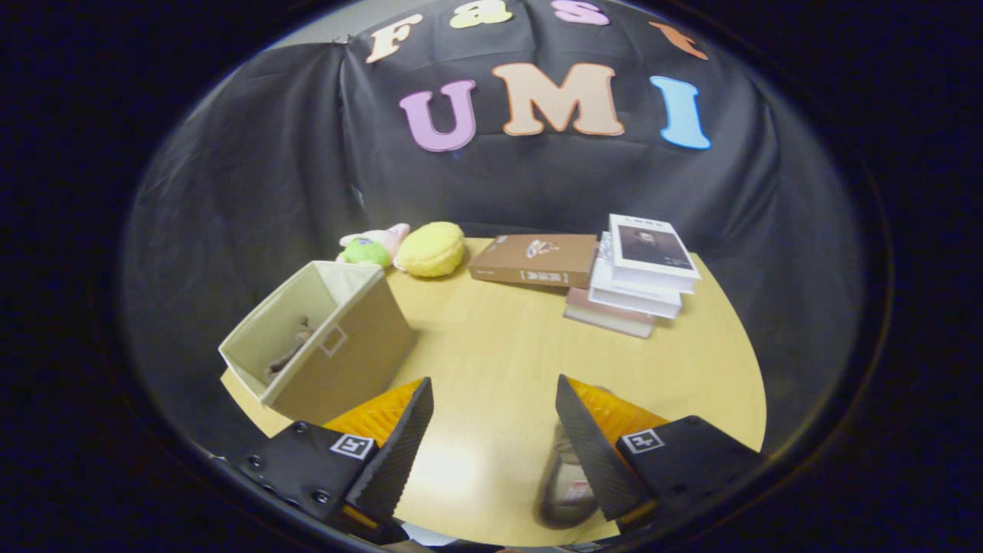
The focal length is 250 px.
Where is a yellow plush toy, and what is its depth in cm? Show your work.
Position in the image: (431, 250)
Opposite edges: (398, 249), (464, 249)
Span in pixels = 464 - 398 = 66 px
True span ~ 15.7 cm
Distance = focal length * true span / span in pixels = 250 * 15.7 / 66 = 59.5 cm
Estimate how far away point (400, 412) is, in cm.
10.0
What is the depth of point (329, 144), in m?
0.685
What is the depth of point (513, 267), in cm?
51.3
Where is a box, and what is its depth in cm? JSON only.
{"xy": [547, 259], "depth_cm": 50.3}
